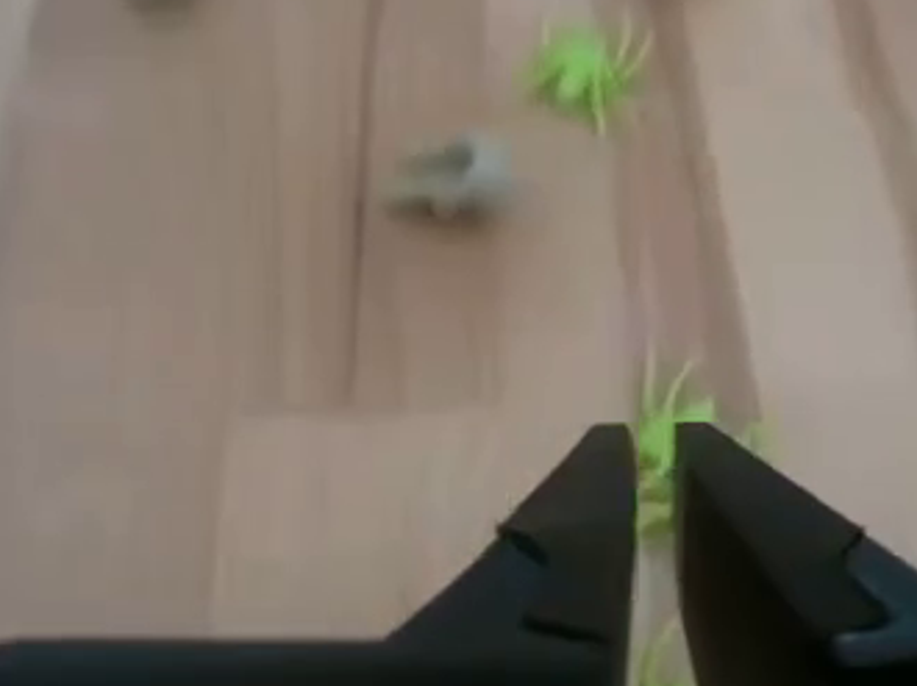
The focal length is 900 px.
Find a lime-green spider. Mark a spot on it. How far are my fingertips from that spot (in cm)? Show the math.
Where the fingertips would meet: at (644, 454), depth: about 10.9 cm
Lime-green spider: at (584, 68), depth: about 19.5 cm
Forward = object depth - fingertip depth = 19.5 - 10.9 = 8.6 cm
Right of the fingertips: about -0.5 cm
Down from the fingertips: about -6.9 cm
Distance = sqrt(forward^2 + right^2 + down^2) = sqrt(8.6^2 + (-0.5)^2 + (-6.9)^2) = 11.0 cm
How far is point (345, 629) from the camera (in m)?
0.14
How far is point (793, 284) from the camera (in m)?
0.18
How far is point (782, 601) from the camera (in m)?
0.07
